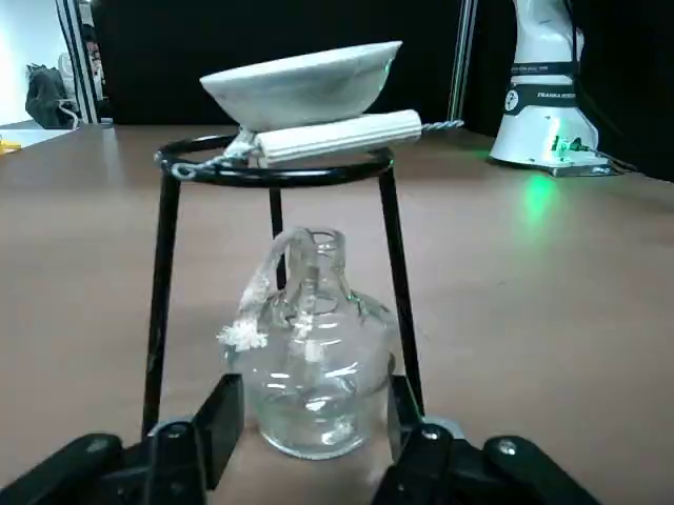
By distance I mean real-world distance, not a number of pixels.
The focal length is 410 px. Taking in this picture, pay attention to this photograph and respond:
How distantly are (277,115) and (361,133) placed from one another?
0.087 ft

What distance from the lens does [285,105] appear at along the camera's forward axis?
0.119 metres

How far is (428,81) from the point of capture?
51.01 inches

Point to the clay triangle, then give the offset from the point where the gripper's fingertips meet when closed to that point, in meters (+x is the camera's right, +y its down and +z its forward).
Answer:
(337, 136), offset (0.008, -0.088, -0.031)

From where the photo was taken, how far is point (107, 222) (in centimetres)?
44.0

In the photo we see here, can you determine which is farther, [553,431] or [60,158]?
[60,158]

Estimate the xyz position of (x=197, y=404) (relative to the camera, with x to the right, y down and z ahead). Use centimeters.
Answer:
(-7.0, 7.2, 20.1)

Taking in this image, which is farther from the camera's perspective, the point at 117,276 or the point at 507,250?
the point at 507,250

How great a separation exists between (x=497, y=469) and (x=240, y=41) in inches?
51.14

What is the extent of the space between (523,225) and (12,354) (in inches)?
18.70

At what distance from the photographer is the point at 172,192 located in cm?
12.3

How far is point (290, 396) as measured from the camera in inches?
6.01

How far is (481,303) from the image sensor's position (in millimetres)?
302

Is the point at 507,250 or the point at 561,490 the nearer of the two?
the point at 561,490

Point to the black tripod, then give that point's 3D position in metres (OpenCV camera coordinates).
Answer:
(275, 174), at (-0.017, -0.023, 0.112)

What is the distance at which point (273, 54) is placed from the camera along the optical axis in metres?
1.186

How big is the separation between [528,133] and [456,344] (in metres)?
0.636

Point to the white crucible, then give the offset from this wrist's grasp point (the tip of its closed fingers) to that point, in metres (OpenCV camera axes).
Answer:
(300, 85), offset (-0.002, -0.099, -0.041)

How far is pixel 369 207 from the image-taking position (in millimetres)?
516

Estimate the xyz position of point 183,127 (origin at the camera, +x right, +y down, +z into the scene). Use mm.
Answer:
(-451, -380, 1183)

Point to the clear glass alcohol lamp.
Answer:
(313, 368)
